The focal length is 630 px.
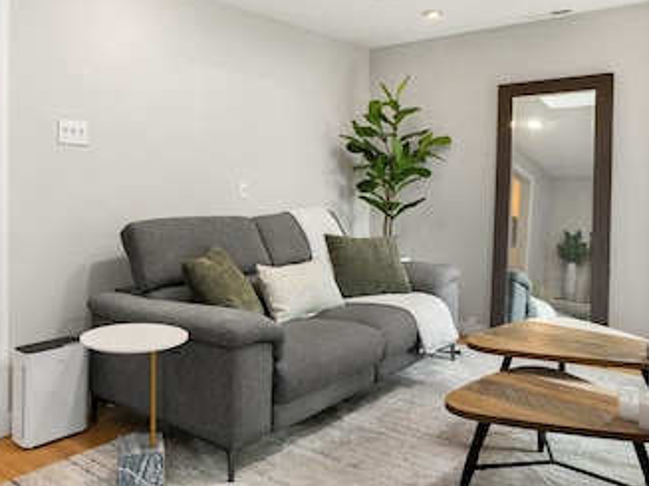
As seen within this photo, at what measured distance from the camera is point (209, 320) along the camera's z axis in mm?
2507

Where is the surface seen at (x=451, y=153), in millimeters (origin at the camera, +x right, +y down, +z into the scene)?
(976, -711, 5102)

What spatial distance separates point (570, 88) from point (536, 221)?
0.94 metres

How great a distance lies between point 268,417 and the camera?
261cm

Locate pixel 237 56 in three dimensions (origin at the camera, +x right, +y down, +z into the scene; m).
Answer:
(-0.58, -1.24, 4.07)

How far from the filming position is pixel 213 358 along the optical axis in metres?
2.49

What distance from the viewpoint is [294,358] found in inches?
105

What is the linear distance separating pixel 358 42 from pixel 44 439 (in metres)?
3.86

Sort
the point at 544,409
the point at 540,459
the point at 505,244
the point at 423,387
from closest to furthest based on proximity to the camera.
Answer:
1. the point at 544,409
2. the point at 540,459
3. the point at 423,387
4. the point at 505,244

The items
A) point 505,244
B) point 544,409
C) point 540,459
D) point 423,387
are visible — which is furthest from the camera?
point 505,244

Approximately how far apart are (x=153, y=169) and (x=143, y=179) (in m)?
0.10

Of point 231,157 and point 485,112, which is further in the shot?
point 485,112

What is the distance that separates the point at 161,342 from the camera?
2.35 meters

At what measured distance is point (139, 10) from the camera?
133 inches

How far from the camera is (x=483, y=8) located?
14.0 ft

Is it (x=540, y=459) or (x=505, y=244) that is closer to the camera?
(x=540, y=459)

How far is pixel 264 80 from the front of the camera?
14.2 feet

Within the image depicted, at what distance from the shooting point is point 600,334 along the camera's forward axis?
3.16 m

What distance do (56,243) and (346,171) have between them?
279cm

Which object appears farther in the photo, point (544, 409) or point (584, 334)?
point (584, 334)

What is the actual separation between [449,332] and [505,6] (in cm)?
215

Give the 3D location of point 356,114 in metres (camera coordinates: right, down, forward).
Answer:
(0.25, -1.10, 5.36)

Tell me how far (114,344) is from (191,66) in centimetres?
204
